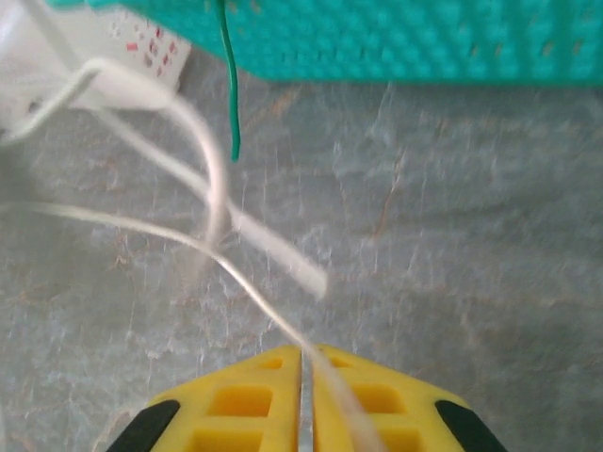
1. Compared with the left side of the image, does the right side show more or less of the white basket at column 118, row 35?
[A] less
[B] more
A
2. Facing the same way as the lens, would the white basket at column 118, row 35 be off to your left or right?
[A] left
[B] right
A
